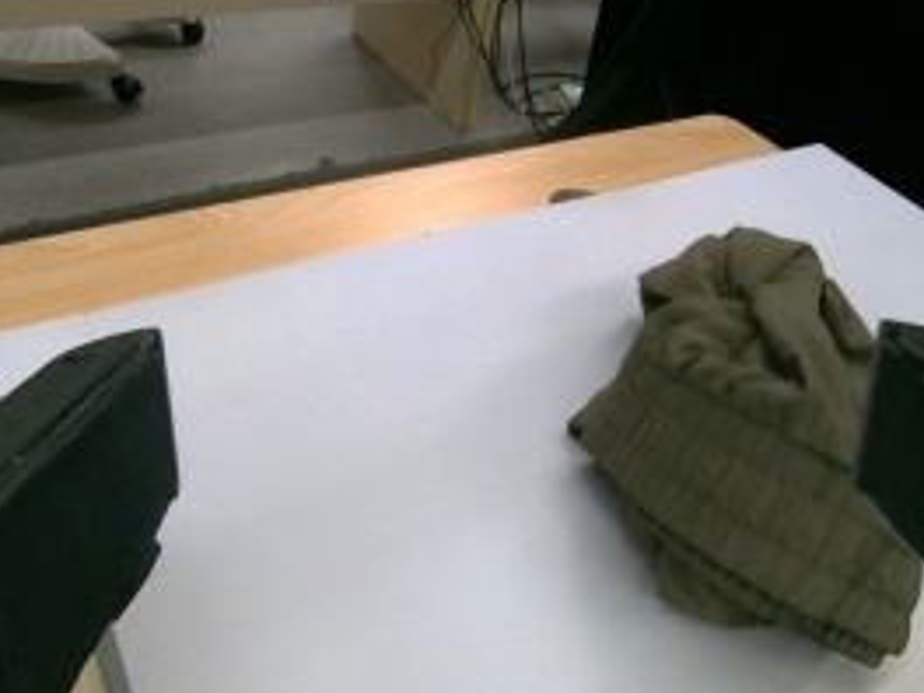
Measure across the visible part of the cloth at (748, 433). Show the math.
Actual size ≈ 19.1 cm
Edge pixels: (656, 268), (876, 662)
Apparent size = sqrt((876 - 656)^2 + (662 - 268)^2) = 451 px
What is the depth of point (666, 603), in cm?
31.3
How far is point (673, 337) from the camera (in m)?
0.299
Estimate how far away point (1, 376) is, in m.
0.347
